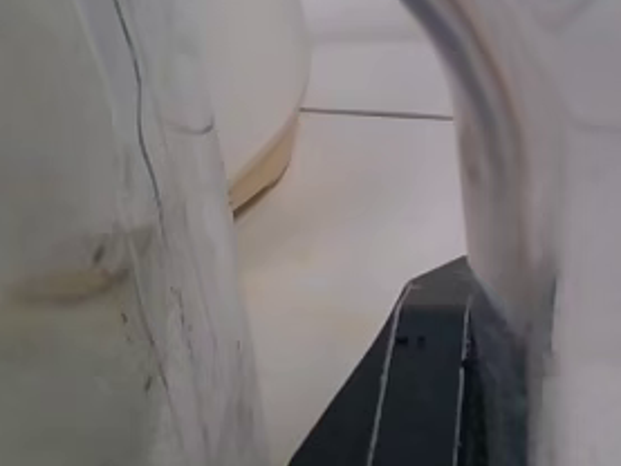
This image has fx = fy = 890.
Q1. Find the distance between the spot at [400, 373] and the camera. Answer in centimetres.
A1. 6.9 centimetres

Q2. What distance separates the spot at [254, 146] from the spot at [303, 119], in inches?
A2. 1.4 inches

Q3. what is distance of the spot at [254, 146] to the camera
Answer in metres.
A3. 0.277 metres

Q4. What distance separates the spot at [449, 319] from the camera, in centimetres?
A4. 7.2 centimetres

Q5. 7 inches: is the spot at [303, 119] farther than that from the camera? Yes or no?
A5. yes

